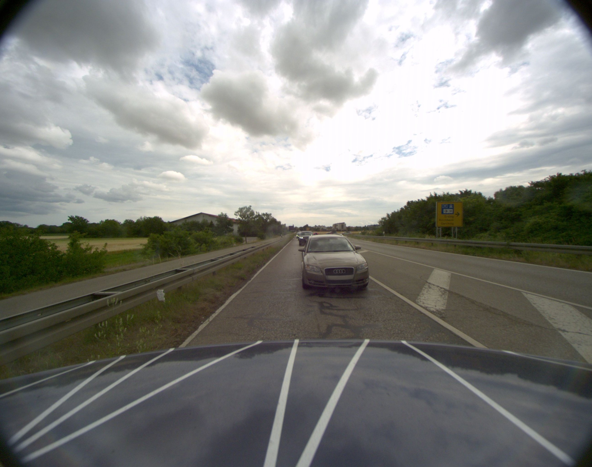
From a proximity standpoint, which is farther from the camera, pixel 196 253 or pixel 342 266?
pixel 196 253

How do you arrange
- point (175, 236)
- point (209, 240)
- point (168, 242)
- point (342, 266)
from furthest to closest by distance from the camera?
point (209, 240), point (175, 236), point (168, 242), point (342, 266)

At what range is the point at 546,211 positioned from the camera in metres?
17.1

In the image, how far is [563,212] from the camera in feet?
51.9

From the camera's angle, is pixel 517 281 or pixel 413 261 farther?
pixel 413 261

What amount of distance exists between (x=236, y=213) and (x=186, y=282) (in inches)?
1272

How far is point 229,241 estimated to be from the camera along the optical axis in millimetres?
26106

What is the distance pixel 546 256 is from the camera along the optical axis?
845 centimetres

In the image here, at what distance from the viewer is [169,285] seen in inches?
156

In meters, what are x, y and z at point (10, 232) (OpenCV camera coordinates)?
(-9.94, -0.10, 7.22)

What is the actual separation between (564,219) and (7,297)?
30.4 metres

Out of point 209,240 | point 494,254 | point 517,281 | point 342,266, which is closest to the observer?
point 342,266

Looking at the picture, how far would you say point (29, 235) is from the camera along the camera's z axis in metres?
7.08

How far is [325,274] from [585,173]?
2965cm

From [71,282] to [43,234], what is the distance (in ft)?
6.68

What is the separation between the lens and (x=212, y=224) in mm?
73754

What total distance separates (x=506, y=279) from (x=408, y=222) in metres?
25.5

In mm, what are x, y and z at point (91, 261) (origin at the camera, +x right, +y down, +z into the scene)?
(-8958, 1124, 9038)

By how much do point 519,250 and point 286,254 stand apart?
12389 mm

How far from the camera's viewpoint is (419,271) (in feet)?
26.3

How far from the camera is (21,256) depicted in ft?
23.9

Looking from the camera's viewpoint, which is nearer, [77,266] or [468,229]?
[77,266]

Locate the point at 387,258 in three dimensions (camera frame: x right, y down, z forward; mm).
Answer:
(5046, 1289, 11585)
